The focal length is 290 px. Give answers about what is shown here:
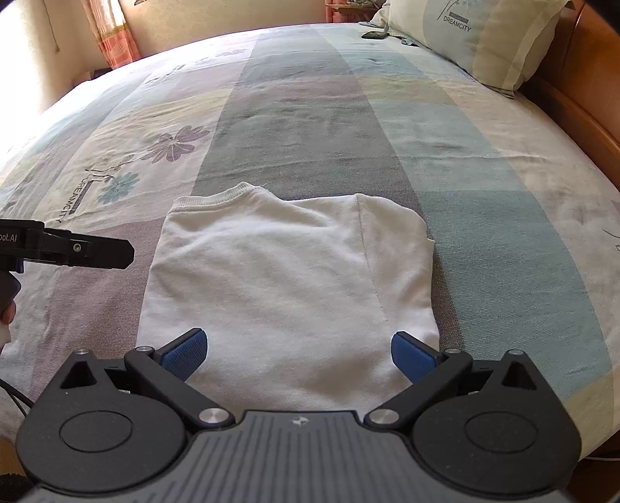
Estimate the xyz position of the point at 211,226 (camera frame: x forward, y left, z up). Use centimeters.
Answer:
(23.5, 7.5, 3.3)

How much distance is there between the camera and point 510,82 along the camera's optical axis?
42.5 centimetres

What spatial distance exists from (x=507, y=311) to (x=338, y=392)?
6.31 inches

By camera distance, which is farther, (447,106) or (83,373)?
(447,106)

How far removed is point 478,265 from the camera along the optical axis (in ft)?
0.722

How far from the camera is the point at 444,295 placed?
210mm

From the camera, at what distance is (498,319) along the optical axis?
0.624 feet

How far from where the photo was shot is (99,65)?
1.619 metres

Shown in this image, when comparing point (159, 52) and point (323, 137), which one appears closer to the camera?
point (323, 137)

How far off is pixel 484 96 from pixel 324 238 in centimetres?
55.0

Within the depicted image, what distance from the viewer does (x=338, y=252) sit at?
203 mm

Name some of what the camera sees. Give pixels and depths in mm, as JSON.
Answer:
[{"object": "bed", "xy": [484, 182], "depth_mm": 280}]

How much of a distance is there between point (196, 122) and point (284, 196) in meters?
0.262

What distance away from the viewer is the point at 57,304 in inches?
9.28

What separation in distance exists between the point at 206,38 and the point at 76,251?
100.10 inches

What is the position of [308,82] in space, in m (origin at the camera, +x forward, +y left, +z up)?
(0.463, -0.016, 0.343)

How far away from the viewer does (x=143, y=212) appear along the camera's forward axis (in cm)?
30.0

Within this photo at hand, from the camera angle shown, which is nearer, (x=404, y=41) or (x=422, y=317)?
(x=422, y=317)
